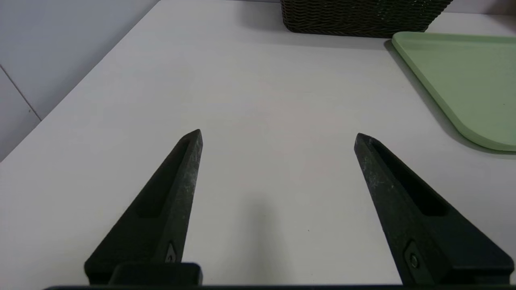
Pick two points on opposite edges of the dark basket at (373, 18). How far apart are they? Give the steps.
Actual span: about 23.6 cm
Edges: (283, 18), (434, 18)
Span in pixels = 434 - 283 = 151 px
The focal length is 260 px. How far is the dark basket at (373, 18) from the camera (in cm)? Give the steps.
Distance = focal length * actual span / span in pixels = 260 * 23.6 / 151 = 40.6 cm
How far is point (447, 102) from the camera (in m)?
0.306
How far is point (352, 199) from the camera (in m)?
0.208
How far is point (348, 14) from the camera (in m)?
0.403
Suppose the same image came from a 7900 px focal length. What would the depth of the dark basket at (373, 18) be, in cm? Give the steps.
Distance = focal length * actual span / span in pixels = 7900 * 23.6 / 151 = 1234.7 cm
